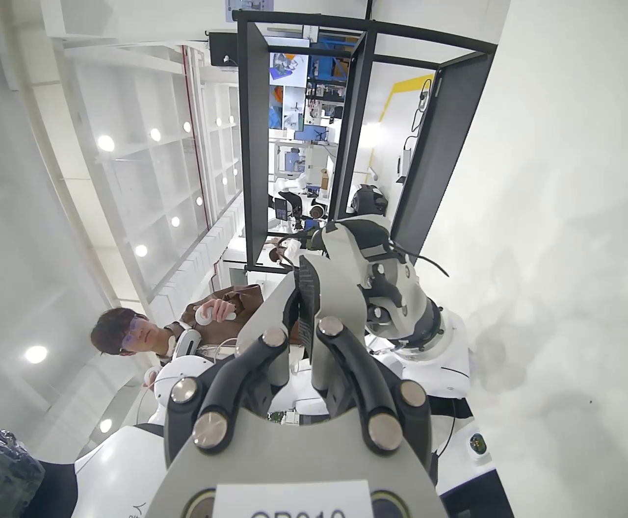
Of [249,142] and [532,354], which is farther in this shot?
[249,142]

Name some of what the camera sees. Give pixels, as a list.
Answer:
- zip tie (426, 260)

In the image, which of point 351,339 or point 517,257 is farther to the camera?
point 517,257

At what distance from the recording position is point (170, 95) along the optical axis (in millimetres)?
3668

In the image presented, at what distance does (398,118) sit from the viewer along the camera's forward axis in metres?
1.776

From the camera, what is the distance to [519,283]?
0.268 m

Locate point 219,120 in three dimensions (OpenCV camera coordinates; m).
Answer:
(-1.819, -2.536, 4.564)

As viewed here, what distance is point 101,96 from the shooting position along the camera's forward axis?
101.68 inches

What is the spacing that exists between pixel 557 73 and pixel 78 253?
377.1 cm

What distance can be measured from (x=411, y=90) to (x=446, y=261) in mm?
1618

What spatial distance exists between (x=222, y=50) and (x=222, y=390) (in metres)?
3.830

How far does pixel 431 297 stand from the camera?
461 mm

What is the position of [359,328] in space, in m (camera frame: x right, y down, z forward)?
(0.018, 0.030, 0.092)

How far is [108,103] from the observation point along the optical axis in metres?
2.681

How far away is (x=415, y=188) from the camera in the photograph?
2.921 feet

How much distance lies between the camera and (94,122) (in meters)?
2.543

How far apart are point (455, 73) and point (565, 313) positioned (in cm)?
73.0

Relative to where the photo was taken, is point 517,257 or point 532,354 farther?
point 517,257
